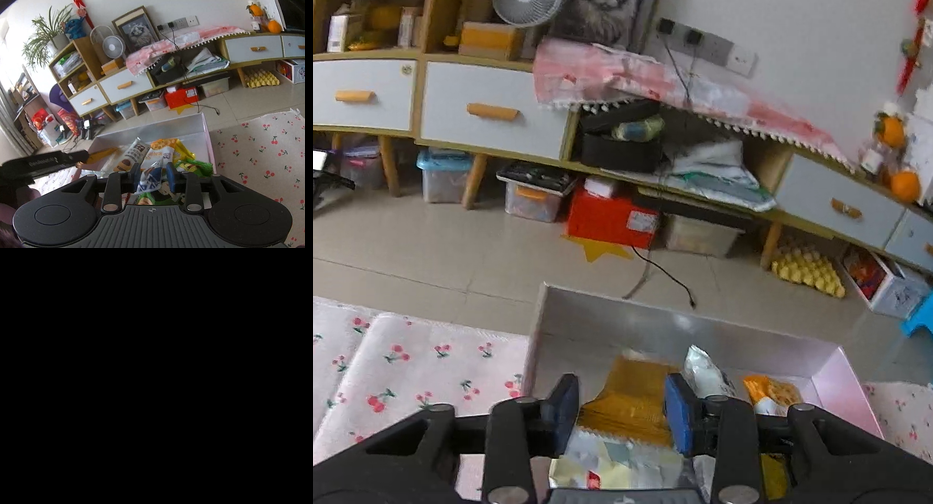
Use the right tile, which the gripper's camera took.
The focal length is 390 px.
The image puts the spot at pixel (x=548, y=325) at a depth of 0.253 m.
The spot at pixel (x=509, y=198) and the spot at pixel (x=623, y=4) sit about 0.626 m from each other.
The spot at pixel (x=723, y=285) sits deeper in the scene than the spot at pixel (x=680, y=403), by 0.912 m.
Relative to the camera, the spot at pixel (x=509, y=198) sits at a depth of 1.003 m.
